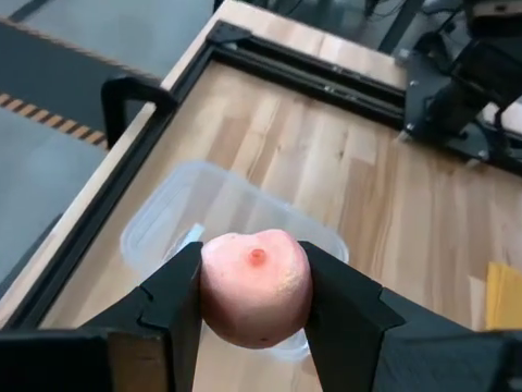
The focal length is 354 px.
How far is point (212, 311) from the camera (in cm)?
8.9
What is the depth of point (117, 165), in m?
0.395
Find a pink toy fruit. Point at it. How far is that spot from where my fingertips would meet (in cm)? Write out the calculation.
Where the fingertips would meet: pixel (255, 260), depth ≈ 11.0 cm
Pink toy fruit: pixel (256, 285), depth ≈ 8.5 cm
Forward = object depth − fingertip depth = 8.5 − 11.0 = -2.5 cm
Right of the fingertips ≈ -0.2 cm
Down from the fingertips ≈ 0.2 cm
Total distance = √(forward² + right² + down²) = √((-2.5)² + (-0.2)² + 0.2²) = 2.5 cm
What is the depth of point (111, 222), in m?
0.375
